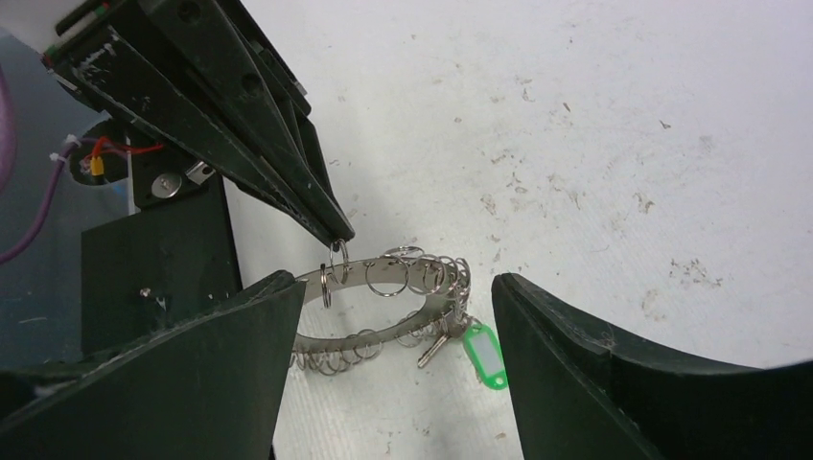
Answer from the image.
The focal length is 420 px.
Query: Gripper's trailing side when heading for the green tag at x=481, y=344, camera view: right or left?
Result: Left.
Query: Should someone push the silver key at x=455, y=328 leftward, as the camera sees it, to bring it within the gripper's reach?
Result: Yes.
